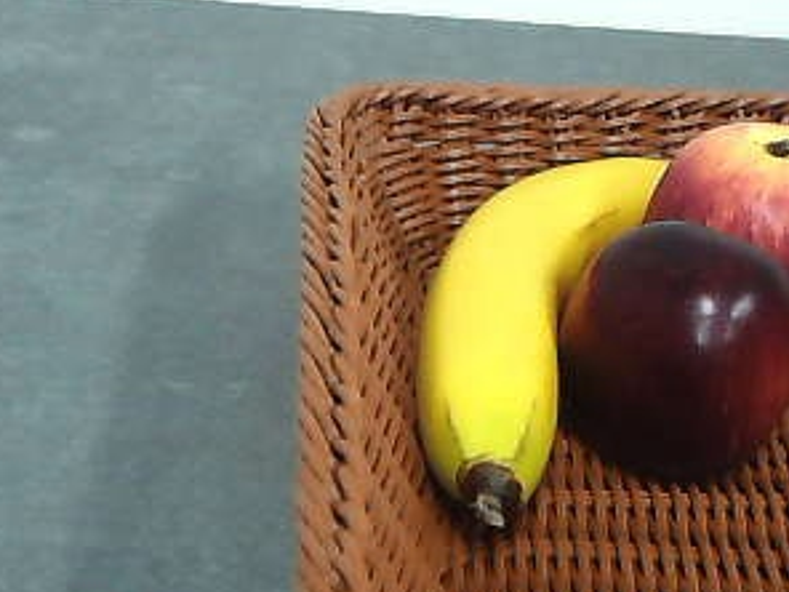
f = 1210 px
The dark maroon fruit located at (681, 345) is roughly 60 mm across.
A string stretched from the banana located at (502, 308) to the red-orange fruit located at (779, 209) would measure 85 mm.
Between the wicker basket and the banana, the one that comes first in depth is the wicker basket.
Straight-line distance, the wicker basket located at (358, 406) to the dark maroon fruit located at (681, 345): 92 mm.
